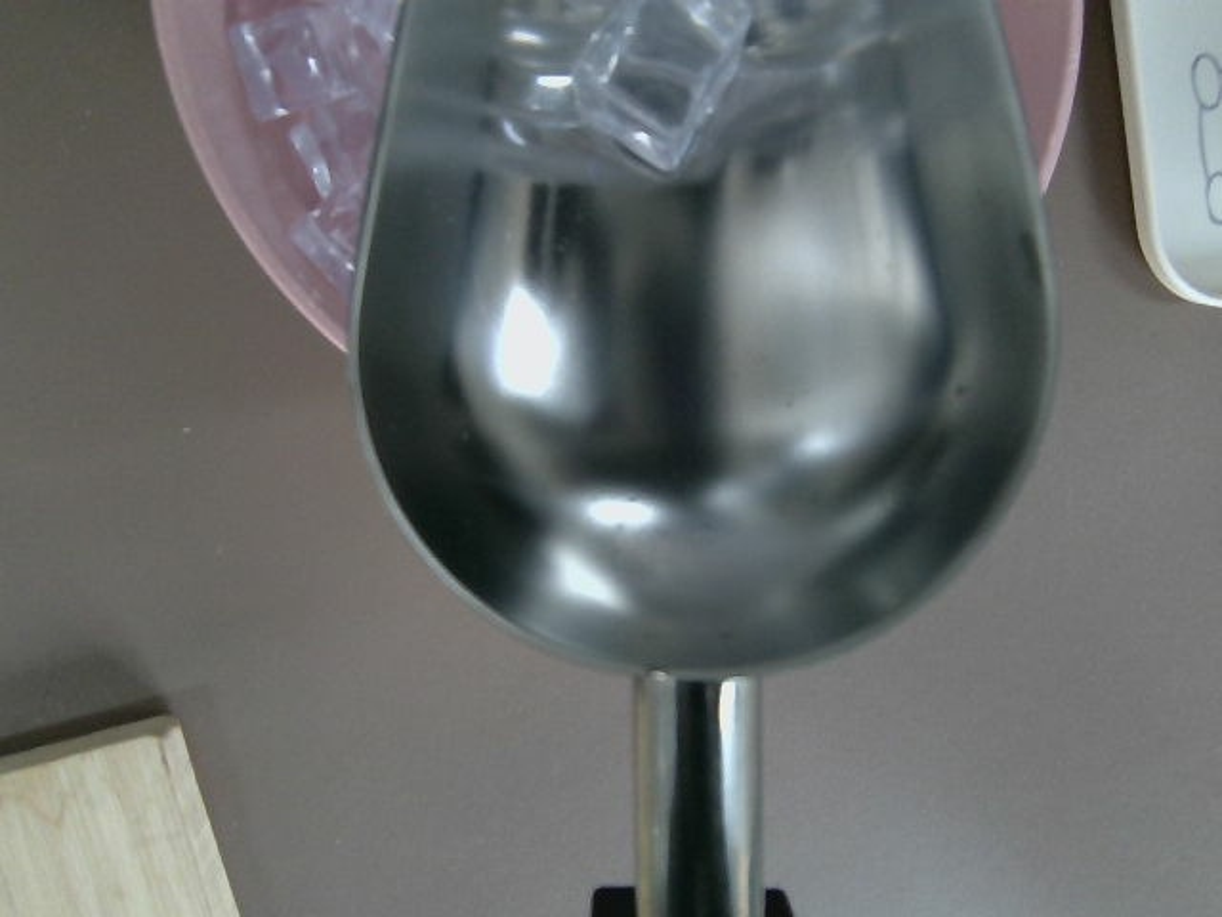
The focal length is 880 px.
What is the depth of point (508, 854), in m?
0.30
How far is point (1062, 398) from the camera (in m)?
0.32
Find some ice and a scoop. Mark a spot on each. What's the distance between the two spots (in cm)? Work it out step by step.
Ice: pixel (655, 67), depth ≈ 13.7 cm
Scoop: pixel (694, 419), depth ≈ 13.3 cm
Offset in the image plane ≈ 5.5 cm
Depth offset = 13.7 − 13.3 = 0.4 cm
Total distance = √(offset in the image plane² + depth offset²) = √(5.5² + 0.4²) = 5.5 cm
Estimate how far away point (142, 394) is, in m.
0.26
